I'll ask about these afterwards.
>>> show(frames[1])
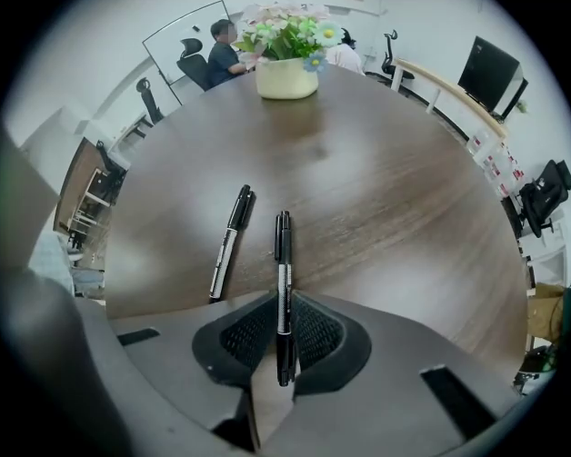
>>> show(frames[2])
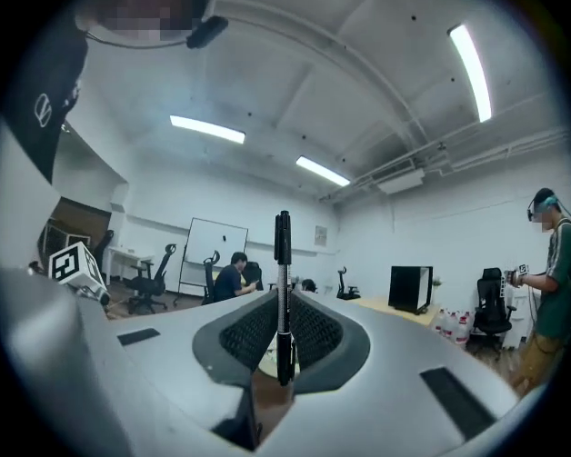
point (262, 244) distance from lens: 334.0 centimeters
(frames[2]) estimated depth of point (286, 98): 169.0 centimeters
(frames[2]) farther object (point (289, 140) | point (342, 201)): point (342, 201)
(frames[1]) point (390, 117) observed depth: 16.6 centimeters
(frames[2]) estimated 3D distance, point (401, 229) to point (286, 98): 345.3 centimeters
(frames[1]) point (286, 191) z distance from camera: 14.3 centimeters
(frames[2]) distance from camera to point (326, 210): 426.2 centimeters
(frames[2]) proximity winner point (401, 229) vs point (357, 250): point (401, 229)
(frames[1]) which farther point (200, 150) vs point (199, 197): point (200, 150)
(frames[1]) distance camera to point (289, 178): 14.8 centimeters
